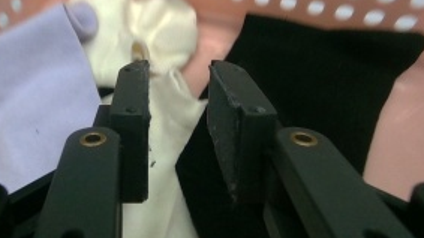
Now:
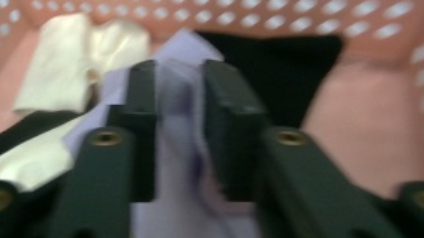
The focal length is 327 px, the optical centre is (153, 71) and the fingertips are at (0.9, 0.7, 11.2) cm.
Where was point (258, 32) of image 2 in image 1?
[323, 21]
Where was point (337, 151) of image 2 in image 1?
[412, 162]
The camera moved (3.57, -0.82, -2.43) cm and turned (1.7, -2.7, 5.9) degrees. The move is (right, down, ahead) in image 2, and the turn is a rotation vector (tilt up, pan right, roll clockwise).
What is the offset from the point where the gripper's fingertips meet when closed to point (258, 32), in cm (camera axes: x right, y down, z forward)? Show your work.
Same point in image 1: (323, 21)
Lens distortion: small
Corrected for the turn = (323, 21) rotated by (-1.7, 2.7, -5.9) degrees = (336, 11)
Shift in x = 336 - 258 = 78 px
Pixels from centre = 336 - 153 = 183 px
Depth = (focal length * move right - pixels from centre * move ahead) / shift = (327 * 3.57 - 183 * (-2.43)) / 78 = (1167.39 - (-444.69)) / 78 = 1612.08 / 78 = 20.7 cm
Right of the camera = (x - centre x) * depth / focal length = (258 - 153) * 20.7 / 327 = 6.6 cm
Down from the camera = (y - centre y) * depth / focal length = (32 - 71) * 20.7 / 327 = -2.5 cm
From the fingertips = (right, down, depth) - fingertips = (6.6, -2.5, 20.7) - (0.9, 0.7, 11.2) = (5.7, -3.2, 9.5) cm
Between the fingers? no
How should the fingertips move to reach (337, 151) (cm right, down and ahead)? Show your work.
Same point in image 1: (412, 162)
Lens distortion: small
Corrected for the turn = (412, 162) rotated by (-1.7, 2.7, -5.9) degrees = (449, 147)
Shift in x = 449 - 337 = 112 px
Pixels from centre = 449 - 153 = 296 px
Depth = (focal length * move right - pixels from centre * move ahead) / shift = (327 * 3.57 - 296 * (-2.43)) / 112 = (1167.39 - (-719.28)) / 112 = 1886.67 / 112 = 16.8 cm
Right of the camera = (x - centre x) * depth / focal length = (337 - 153) * 16.8 / 327 = 9.5 cm
Down from the camera = (y - centre y) * depth / focal length = (151 - 71) * 16.8 / 327 = 4.1 cm
From the fingertips = (right, down, depth) - fingertips = (9.5, 4.1, 16.8) - (0.9, 0.7, 11.2) = (8.6, 3.4, 5.6) cm
Between the fingers? no
